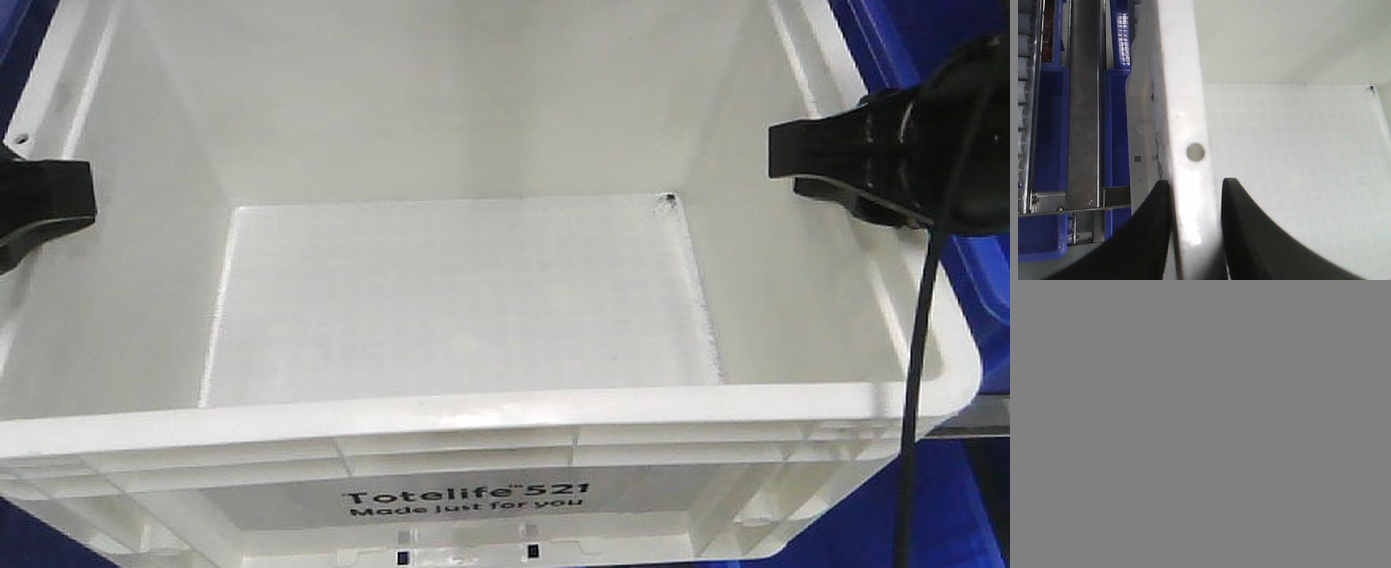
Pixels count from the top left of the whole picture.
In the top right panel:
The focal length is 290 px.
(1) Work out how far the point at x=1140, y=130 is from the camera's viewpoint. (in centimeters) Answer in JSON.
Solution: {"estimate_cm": 22.6}
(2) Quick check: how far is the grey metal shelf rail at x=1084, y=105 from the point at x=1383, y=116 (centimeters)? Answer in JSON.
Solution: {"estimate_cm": 39.8}
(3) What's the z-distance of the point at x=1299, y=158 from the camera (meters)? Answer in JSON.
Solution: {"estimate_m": 0.345}
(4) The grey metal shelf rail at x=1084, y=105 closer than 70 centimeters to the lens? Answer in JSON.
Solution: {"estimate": true}
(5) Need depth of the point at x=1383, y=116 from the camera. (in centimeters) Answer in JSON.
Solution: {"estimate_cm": 39.8}
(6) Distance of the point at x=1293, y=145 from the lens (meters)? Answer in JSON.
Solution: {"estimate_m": 0.348}
